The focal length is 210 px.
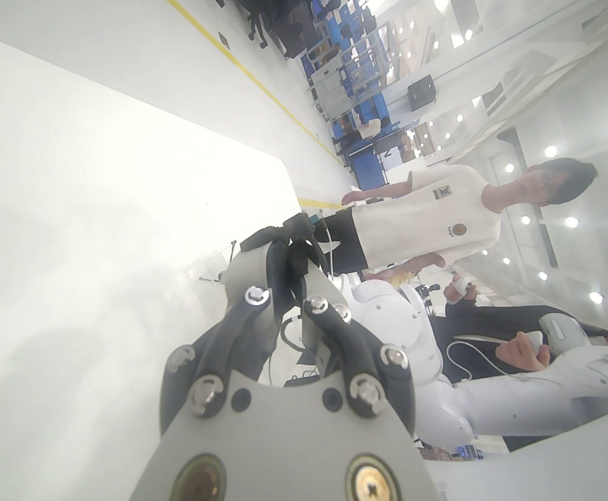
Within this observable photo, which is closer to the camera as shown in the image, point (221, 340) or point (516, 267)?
point (221, 340)

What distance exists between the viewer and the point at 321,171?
3712 millimetres

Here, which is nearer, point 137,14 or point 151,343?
point 151,343

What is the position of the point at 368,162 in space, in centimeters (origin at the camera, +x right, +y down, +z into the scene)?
(187.1, -211.7, 521.2)

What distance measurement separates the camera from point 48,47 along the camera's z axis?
0.839m

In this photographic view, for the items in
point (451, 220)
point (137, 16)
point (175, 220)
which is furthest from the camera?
point (137, 16)

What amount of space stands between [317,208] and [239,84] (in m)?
1.631

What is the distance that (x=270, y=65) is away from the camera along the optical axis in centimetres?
297.6

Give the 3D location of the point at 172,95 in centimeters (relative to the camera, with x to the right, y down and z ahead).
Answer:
(-74.6, -95.4, 131.4)

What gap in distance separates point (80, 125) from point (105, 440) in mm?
370

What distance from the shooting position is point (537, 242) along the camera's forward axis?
163.90 inches

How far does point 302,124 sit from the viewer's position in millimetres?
3479

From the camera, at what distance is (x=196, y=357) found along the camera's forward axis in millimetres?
75

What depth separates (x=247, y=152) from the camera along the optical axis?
615 millimetres

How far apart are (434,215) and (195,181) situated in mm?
1026

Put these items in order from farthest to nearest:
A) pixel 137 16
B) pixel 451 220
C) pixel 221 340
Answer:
pixel 137 16, pixel 451 220, pixel 221 340

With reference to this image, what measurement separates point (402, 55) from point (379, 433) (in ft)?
21.091

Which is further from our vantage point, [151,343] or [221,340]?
[151,343]

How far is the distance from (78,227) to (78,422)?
0.197 m

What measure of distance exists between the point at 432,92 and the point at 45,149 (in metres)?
5.901

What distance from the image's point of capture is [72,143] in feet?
0.872

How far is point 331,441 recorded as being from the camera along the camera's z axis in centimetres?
5.2

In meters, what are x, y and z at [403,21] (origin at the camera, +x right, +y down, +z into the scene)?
(2.232, -4.579, 4.251)
